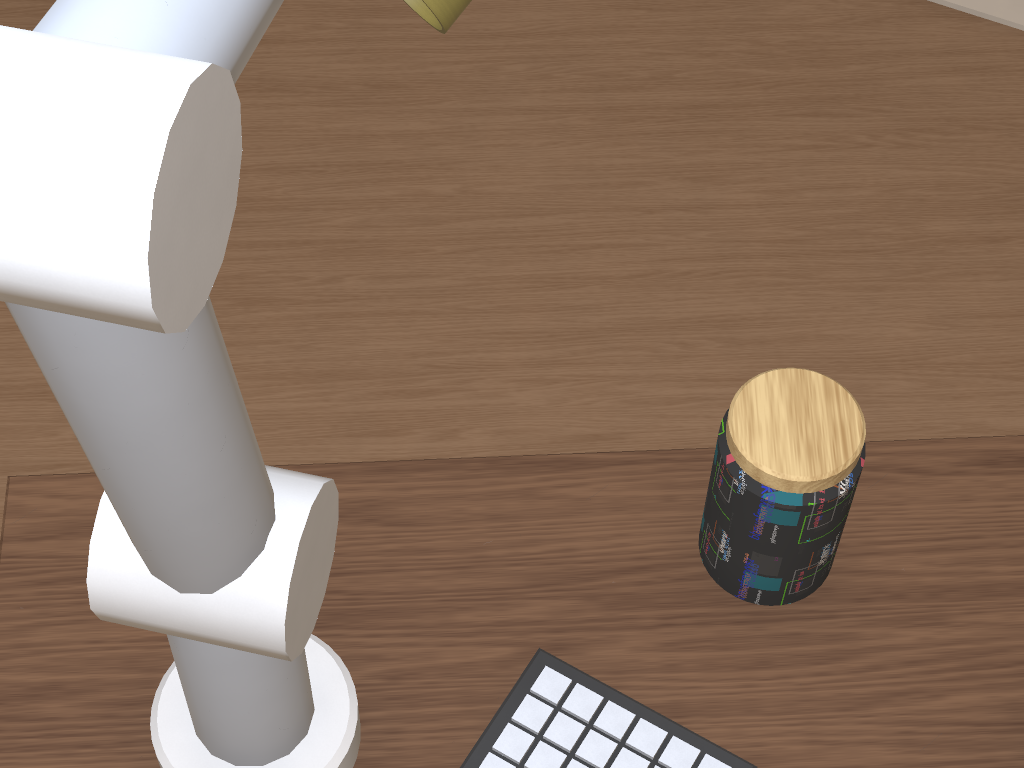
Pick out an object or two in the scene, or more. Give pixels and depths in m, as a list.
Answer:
- jar (781,485): 0.920 m

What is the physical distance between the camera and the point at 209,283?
0.568m

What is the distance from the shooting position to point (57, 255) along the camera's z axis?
20.20 inches

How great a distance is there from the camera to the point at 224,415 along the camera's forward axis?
665mm

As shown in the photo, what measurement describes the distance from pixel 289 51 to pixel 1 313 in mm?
527

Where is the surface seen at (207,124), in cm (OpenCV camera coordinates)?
(-8.8, -7.5, 53.6)

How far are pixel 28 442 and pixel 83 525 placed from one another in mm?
1052

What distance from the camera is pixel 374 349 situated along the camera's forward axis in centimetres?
213.3

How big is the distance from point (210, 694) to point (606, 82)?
64.27 inches

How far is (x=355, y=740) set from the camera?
94.5 cm

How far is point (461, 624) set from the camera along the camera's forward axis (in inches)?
39.76

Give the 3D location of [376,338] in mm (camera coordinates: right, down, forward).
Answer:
(-156, -52, 2142)

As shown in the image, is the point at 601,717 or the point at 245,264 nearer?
the point at 601,717

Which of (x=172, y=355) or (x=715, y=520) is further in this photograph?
(x=715, y=520)

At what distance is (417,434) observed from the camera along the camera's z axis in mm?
2066

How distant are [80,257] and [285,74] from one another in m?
1.913

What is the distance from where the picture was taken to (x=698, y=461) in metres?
1.073

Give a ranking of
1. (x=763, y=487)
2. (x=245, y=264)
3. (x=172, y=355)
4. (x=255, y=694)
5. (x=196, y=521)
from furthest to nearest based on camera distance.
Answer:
(x=245, y=264) > (x=763, y=487) > (x=255, y=694) > (x=196, y=521) > (x=172, y=355)
